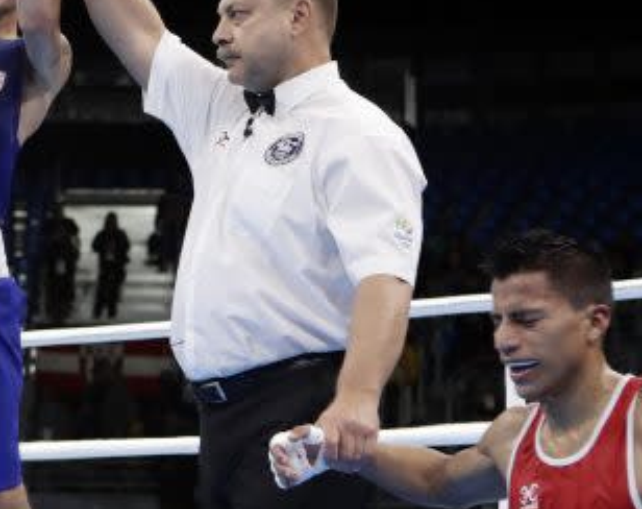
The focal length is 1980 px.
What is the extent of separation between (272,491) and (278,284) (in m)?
0.28

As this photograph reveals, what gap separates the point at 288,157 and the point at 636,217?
35.3ft

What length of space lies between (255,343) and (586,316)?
19.8 inches

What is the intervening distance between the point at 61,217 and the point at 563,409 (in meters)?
11.8

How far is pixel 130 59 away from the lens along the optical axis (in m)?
3.00

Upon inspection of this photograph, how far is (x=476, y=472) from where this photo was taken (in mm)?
2448

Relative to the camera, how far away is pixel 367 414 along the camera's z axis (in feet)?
7.65

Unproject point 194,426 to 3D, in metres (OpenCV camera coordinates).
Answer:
(-0.70, 0.96, 10.99)

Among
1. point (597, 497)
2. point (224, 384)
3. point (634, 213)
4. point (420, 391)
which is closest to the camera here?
point (597, 497)

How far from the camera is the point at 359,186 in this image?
2.58m

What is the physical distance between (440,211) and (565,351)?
38.2 feet

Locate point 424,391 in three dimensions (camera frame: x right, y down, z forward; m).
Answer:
(0.59, 0.78, 11.31)

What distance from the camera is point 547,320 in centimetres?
233

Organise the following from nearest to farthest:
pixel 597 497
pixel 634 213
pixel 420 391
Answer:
pixel 597 497 < pixel 420 391 < pixel 634 213

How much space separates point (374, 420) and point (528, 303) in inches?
9.0

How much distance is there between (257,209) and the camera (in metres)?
2.65

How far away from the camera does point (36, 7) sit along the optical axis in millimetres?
3008

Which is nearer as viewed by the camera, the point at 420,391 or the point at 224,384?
the point at 224,384

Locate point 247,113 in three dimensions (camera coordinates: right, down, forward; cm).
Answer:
(-11, -20, 284)

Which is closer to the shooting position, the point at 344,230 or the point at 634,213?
the point at 344,230

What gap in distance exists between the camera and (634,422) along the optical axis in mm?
2274

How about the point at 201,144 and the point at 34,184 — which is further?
the point at 34,184

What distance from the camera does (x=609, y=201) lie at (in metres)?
13.6
